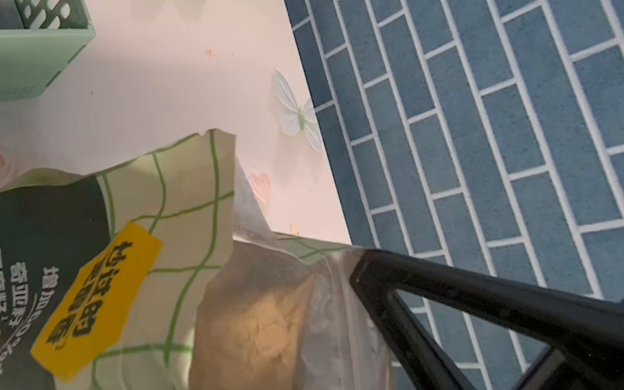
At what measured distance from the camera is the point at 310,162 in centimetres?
58.1

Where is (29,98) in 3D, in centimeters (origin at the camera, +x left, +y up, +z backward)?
(20.6, 6.5, -28.4)

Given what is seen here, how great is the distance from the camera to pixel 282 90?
0.566 metres

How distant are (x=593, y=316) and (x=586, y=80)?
1.402ft

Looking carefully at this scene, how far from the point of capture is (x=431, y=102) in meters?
0.599

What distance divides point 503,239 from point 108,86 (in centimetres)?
45.9

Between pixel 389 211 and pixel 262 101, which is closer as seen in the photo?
pixel 262 101

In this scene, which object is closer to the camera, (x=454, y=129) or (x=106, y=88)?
(x=106, y=88)

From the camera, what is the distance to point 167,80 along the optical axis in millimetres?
406

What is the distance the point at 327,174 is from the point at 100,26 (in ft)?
1.125

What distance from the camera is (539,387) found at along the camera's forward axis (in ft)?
0.511

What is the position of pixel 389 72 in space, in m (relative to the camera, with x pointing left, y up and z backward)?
(-0.093, 0.150, -0.619)

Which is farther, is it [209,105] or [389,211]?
[389,211]

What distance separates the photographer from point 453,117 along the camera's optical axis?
23.18 inches

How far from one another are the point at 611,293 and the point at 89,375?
55.3 centimetres

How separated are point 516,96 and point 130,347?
1.770ft

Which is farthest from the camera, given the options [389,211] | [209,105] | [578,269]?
[389,211]

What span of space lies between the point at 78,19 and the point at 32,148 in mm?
97

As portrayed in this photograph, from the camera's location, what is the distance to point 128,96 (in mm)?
363

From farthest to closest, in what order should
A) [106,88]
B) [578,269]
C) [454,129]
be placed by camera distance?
[454,129]
[578,269]
[106,88]

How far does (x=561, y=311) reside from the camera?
0.161 metres

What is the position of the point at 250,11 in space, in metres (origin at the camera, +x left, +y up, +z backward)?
(0.079, 0.215, -0.547)

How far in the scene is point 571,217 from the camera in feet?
1.800
